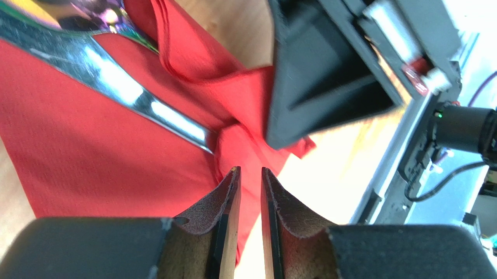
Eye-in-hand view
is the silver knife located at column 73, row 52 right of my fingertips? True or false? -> False
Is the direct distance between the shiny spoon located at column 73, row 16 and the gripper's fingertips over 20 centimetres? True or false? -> False
